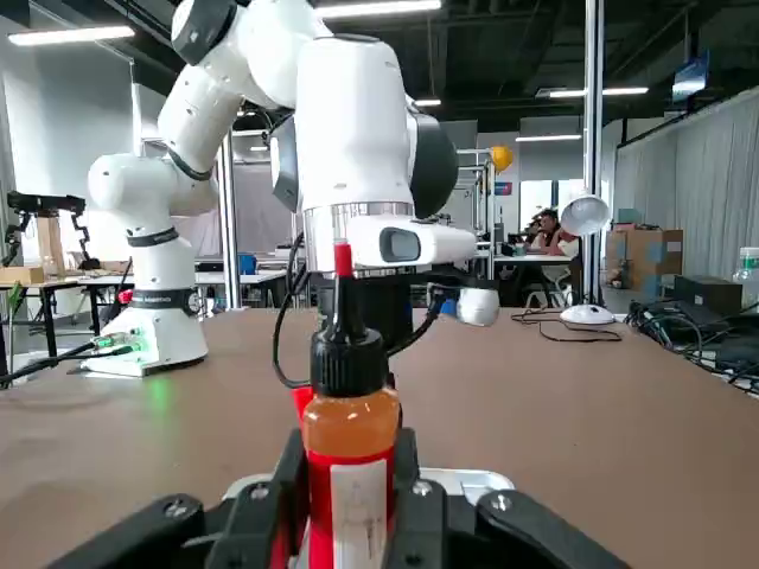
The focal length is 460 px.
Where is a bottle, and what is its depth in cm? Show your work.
Location: (351, 411)
Endpoints: (307, 404), (398, 411)
Span in pixels = sqrt((398 - 307)**2 + (411 - 404)**2) = 91 px
True span ~ 2.5 cm
Depth = focal length * true span / span in pixels = 460 * 2.5 / 91 = 12.6 cm
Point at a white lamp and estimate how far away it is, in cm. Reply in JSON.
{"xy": [586, 213], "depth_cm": 113.1}
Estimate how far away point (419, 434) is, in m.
0.57
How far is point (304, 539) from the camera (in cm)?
14.4
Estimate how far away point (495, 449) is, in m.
0.53
